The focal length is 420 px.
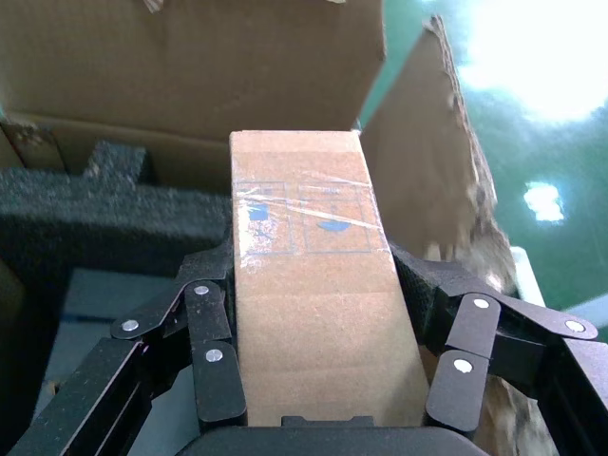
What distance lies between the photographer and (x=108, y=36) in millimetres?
235

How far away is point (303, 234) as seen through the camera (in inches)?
5.32

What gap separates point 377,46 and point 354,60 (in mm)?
15

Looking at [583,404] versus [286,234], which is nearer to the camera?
[583,404]

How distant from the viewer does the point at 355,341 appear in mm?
117

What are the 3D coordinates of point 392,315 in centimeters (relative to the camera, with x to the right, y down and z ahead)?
(2.6, 2.6, 12.3)

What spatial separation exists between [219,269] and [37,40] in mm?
211

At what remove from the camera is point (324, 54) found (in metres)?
0.250

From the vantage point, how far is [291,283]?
0.125m

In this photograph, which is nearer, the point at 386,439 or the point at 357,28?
the point at 386,439

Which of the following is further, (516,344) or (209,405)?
(516,344)

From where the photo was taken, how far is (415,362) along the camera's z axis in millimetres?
116

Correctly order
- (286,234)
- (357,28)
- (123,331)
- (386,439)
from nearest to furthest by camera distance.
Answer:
(386,439) < (123,331) < (286,234) < (357,28)

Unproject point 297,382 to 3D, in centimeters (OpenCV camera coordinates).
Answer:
(-0.2, 4.1, 10.9)

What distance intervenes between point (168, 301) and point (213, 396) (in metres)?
0.039

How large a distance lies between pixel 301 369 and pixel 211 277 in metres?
0.037

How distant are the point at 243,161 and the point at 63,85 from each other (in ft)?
0.615

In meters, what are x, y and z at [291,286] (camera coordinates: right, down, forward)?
(-0.004, 0.018, 0.124)

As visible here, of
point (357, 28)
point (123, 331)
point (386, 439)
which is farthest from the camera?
point (357, 28)

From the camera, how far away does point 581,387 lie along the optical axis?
86 mm

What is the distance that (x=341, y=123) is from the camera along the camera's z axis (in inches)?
11.62

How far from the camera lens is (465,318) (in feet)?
0.336

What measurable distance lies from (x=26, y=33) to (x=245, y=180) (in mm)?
191
